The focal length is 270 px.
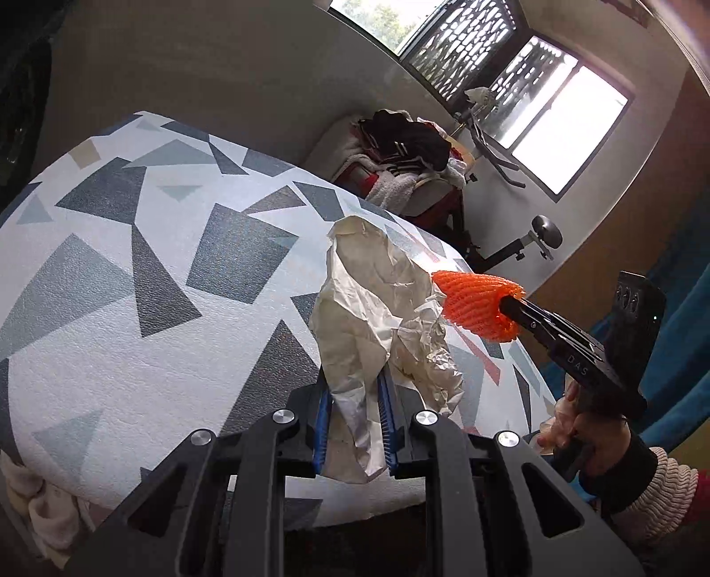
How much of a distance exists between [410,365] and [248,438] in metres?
0.082

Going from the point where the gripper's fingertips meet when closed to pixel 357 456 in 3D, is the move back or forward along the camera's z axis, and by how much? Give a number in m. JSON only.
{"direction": "back", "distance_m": 0.038}

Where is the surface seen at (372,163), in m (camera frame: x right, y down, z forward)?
(0.084, -0.572, 1.085)

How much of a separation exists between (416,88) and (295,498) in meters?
1.709

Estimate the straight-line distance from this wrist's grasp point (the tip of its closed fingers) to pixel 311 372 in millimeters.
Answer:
103

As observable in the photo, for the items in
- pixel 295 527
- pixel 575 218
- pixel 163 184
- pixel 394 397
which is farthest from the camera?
pixel 575 218

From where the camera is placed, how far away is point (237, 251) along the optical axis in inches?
10.57

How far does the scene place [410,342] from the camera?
12.4 centimetres

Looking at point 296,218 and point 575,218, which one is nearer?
point 296,218

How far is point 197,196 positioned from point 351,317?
0.298 m

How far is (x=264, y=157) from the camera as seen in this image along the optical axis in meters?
0.485

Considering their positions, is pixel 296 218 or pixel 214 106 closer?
pixel 296 218

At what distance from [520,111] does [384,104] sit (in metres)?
1.195

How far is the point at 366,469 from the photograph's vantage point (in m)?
0.091

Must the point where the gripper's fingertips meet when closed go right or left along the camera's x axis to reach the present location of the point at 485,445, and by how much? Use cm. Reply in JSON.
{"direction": "right", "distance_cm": 4.1}

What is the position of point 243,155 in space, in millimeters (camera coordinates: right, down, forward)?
(-207, -266, 440)

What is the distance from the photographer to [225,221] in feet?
0.944

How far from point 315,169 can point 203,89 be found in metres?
0.658

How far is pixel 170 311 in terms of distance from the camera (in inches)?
7.08

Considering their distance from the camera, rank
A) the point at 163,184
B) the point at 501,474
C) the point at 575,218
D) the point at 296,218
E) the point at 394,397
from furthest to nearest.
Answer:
the point at 575,218, the point at 296,218, the point at 163,184, the point at 394,397, the point at 501,474

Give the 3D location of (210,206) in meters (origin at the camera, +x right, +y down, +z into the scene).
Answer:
(-0.174, -0.108, 0.289)

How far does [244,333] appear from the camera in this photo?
210 mm

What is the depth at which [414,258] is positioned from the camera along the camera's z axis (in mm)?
531

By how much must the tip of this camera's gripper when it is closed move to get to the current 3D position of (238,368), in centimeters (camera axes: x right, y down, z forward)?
(-8.5, 2.0, 5.6)

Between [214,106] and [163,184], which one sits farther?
[214,106]

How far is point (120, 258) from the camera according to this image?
17.3 cm

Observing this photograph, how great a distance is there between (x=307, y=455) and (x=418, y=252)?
539mm
